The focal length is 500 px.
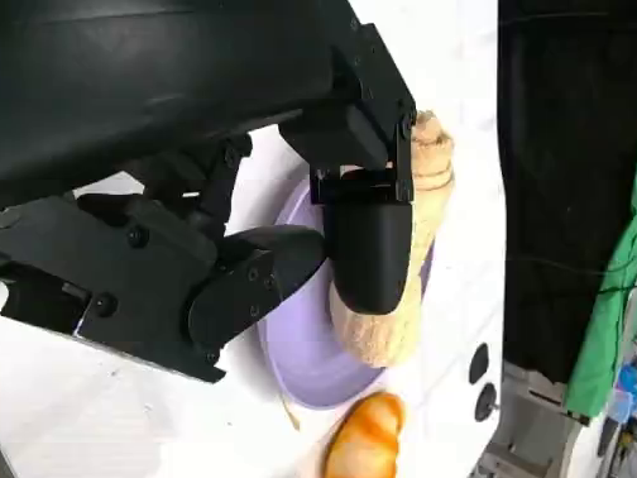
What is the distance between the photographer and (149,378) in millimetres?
272

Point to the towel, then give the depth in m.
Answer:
(426, 170), 0.278 m

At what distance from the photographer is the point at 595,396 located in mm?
933

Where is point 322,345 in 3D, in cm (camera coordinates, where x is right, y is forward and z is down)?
(0.4, 37.9, 8.1)

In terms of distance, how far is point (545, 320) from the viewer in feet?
3.133

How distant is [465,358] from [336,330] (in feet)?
1.041

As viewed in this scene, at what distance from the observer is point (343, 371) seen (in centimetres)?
39.4

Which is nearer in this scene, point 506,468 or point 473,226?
point 473,226

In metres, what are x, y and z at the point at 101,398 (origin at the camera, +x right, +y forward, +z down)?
(-0.107, 0.253, 0.080)

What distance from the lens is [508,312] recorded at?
1005 millimetres

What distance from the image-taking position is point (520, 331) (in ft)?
3.278

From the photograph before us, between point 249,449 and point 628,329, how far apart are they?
978 mm

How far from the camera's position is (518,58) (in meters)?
0.852

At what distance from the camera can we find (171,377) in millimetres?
282

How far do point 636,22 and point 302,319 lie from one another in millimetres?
711

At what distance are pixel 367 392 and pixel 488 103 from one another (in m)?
0.332

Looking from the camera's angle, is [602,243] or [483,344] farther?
[602,243]

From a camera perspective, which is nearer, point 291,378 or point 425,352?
point 291,378
